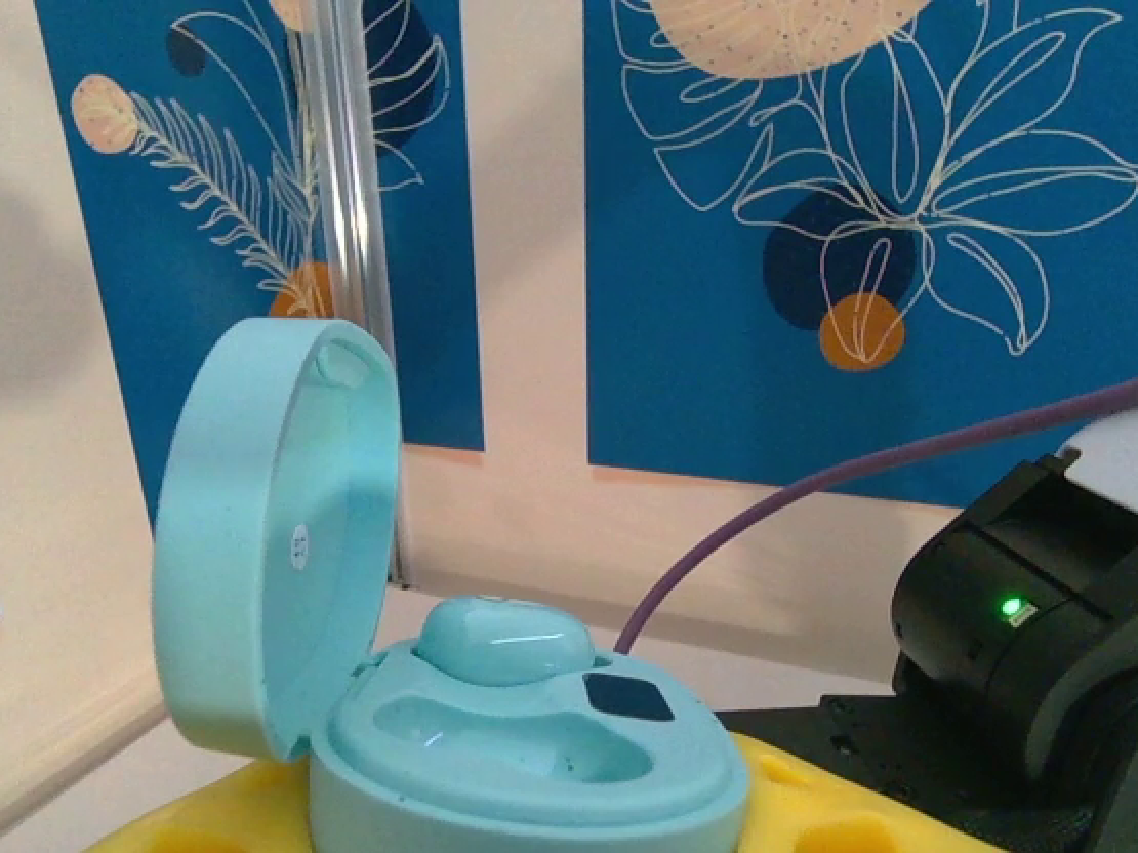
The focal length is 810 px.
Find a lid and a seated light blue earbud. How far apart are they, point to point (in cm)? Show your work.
Lid: pixel (232, 605), depth ≈ 6.9 cm
Seated light blue earbud: pixel (486, 640), depth ≈ 8.7 cm
Offset in the image plane ≈ 2.2 cm
Depth offset = 8.7 - 6.9 = 1.8 cm
Total distance = sqrt(offset in the image plane^2 + depth offset^2) = sqrt(2.2^2 + 1.8^2) = 2.8 cm
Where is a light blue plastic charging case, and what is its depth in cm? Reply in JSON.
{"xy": [527, 798], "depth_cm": 6.5}
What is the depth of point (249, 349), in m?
0.08
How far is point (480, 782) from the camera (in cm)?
6.7
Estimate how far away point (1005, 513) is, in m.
0.23
